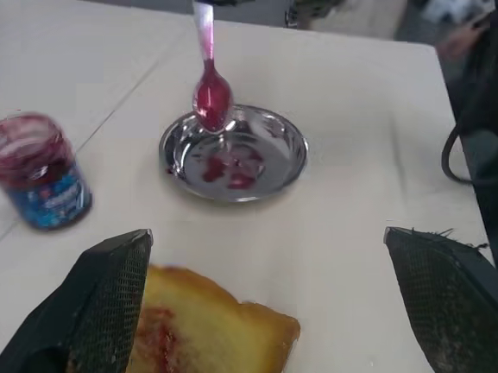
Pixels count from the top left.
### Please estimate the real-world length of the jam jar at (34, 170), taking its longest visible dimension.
roughly 9 centimeters

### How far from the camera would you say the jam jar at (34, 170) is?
roughly 23 centimeters

